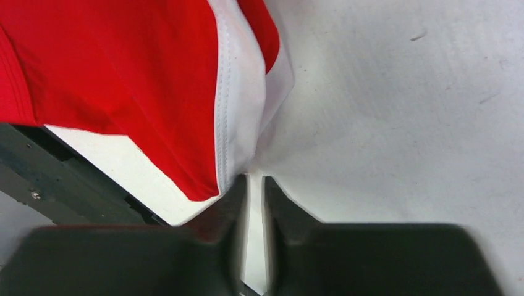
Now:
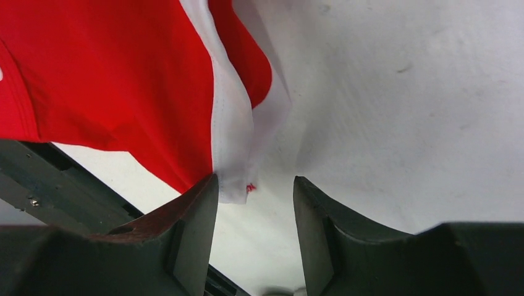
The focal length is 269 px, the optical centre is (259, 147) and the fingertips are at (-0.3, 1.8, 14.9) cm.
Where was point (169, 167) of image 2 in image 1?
[171, 156]
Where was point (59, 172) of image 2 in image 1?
[60, 163]
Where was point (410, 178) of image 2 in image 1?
[423, 161]
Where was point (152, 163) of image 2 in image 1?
[152, 150]
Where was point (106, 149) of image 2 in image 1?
[104, 133]
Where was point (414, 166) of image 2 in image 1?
[428, 147]
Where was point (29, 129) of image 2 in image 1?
[25, 112]
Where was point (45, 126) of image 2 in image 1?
[41, 109]
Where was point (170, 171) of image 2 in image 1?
[173, 160]
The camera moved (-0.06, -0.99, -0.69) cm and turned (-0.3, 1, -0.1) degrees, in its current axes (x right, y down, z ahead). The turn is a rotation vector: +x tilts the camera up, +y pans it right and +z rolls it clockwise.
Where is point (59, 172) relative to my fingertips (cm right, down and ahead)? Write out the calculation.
In image 1: (60, 163)
Lens distortion: small
With the camera's turn undone = (60, 163) rotated by (0.3, -1, 0.1) degrees = (53, 161)
Parallax in y = 161 − 172 = -11 px
Pixels from centre = 161 − 147 = 14 px
Depth = (focal length × move down − pixels from centre × move ahead) ÷ parallax = (269 × (-0.99) − 14 × (-0.69)) ÷ (-11) = (-266.31 − (-9.66)) ÷ (-11) = -256.65 ÷ (-11) = 23.3 cm
Right of the camera ≈ -17.6 cm
Down from the camera ≈ 2.2 cm
From the fingertips = (right, down, depth) − fingertips = (-17.6, 2.2, 23.3) − (-0.3, 1.8, 14.9) = (-17.3, 0.4, 8.4) cm
If I closed now, would that point be between the fingertips? no
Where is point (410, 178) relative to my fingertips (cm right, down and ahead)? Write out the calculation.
In image 1: (423, 161)
Lens distortion: small
With the camera's turn undone = (423, 161) rotated by (0.3, -1, 0.1) degrees = (417, 160)
Parallax in y = 160 − 178 = -18 px
Pixels from centre = 160 − 147 = 13 px
Depth = (focal length × move down − pixels from centre × move ahead) ÷ parallax = (269 × (-0.99) − 13 × (-0.69)) ÷ (-18) = (-266.31 − (-8.97)) ÷ (-18) = -257.34 ÷ (-18) = 14.3 cm
Right of the camera = (x − centre x) × depth ÷ focal length = (410 − 259) × 14.3 ÷ 269 = 8.0 cm
Down from the camera = (y − centre y) × depth ÷ focal length = (178 − 147) × 14.3 ÷ 269 = 1.6 cm
From the fingertips = (right, down, depth) − fingertips = (8.0, 1.6, 14.3) − (-0.3, 1.8, 14.9) = (8.3, -0.2, -0.6) cm
If I closed now, would that point be between the fingertips? no
